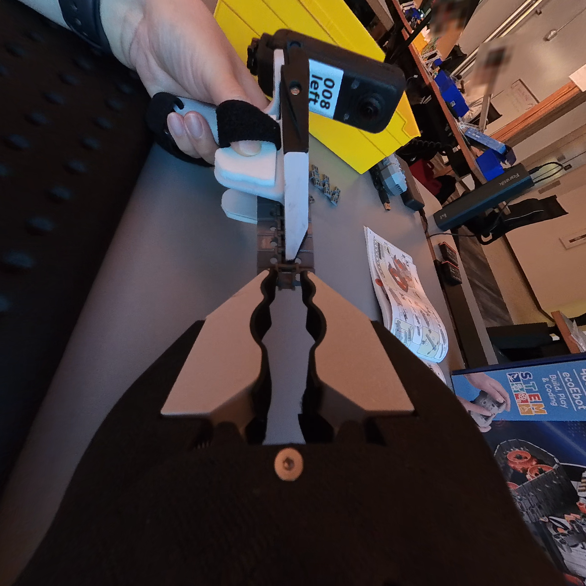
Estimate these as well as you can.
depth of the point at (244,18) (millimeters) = 265
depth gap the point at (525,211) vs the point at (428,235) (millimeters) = 1847
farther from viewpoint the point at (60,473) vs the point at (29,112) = point at (29,112)
